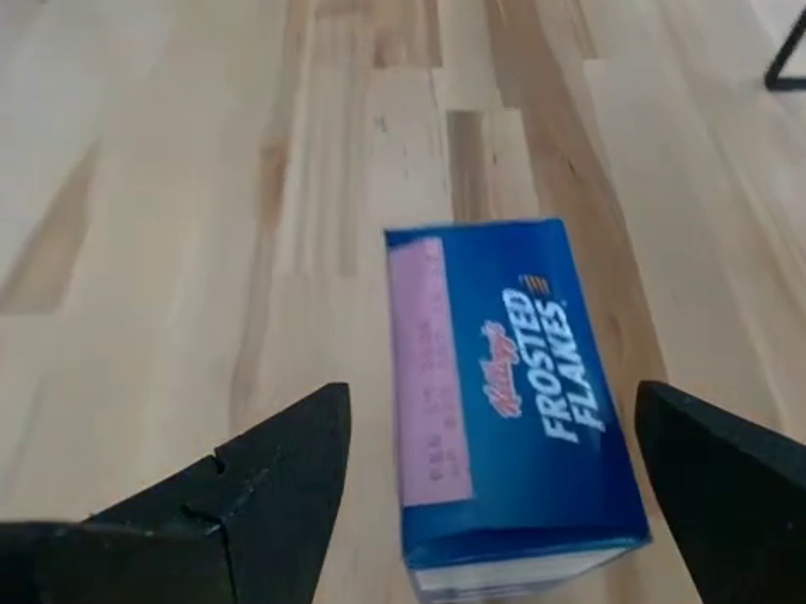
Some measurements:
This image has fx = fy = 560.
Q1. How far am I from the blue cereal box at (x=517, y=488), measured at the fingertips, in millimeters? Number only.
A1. 19

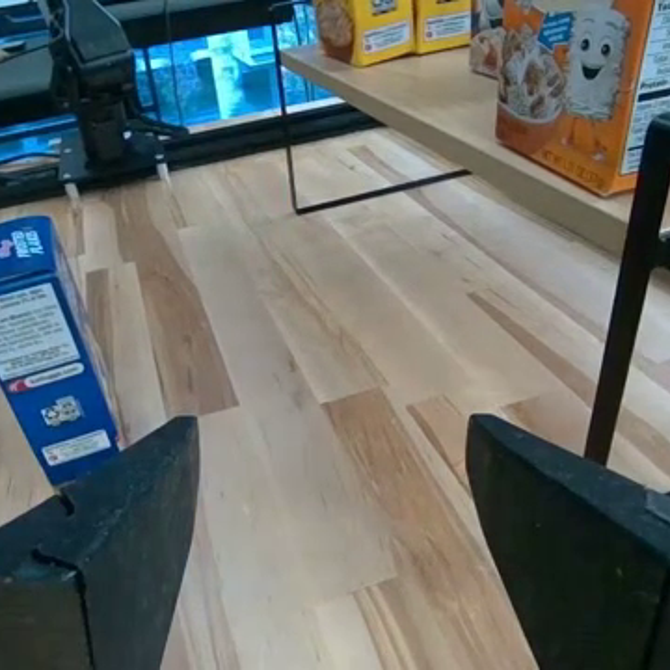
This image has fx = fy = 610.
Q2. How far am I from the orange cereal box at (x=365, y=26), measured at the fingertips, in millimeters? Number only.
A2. 361

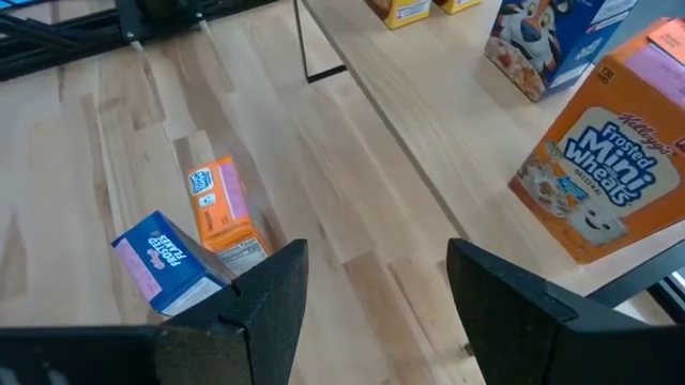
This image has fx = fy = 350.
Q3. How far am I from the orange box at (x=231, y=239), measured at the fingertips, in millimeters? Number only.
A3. 189

